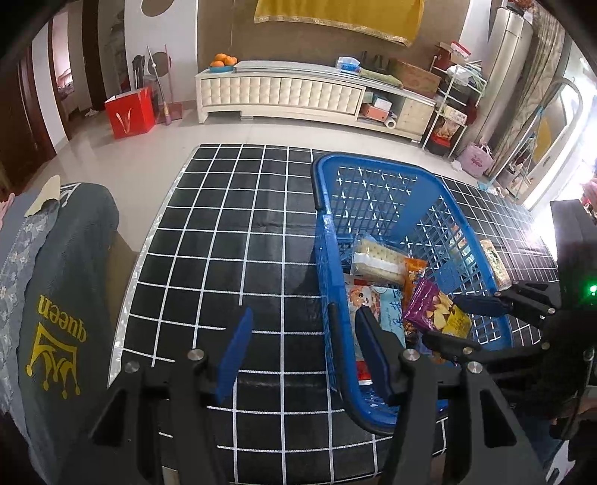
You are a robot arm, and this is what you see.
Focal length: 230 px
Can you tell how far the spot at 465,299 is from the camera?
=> About 6.4in.
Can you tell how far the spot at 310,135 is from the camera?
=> About 51.5in.
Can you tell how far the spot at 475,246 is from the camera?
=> About 7.3in.
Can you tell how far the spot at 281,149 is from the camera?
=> About 17.4in.
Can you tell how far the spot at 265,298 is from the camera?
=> About 10.2in.
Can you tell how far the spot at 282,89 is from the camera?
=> About 46.4in.
